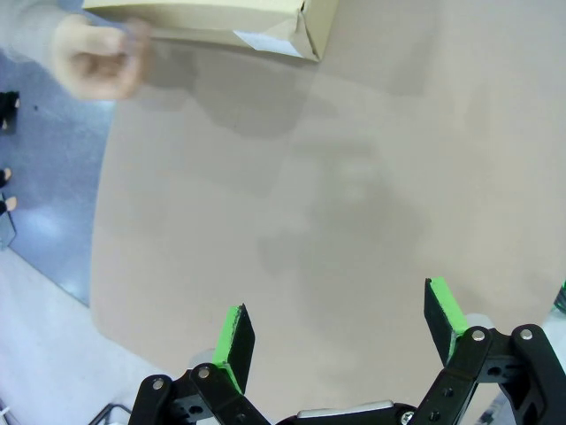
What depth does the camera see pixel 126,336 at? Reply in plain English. About 1.4 feet from the camera.
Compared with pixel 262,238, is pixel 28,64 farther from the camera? Yes
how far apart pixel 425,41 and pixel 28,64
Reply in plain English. It's about 7.5 feet.
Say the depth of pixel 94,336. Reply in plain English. It's about 5.4 feet away.
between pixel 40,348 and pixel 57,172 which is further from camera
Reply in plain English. pixel 40,348
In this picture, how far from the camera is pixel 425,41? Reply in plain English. Approximately 0.9 feet.
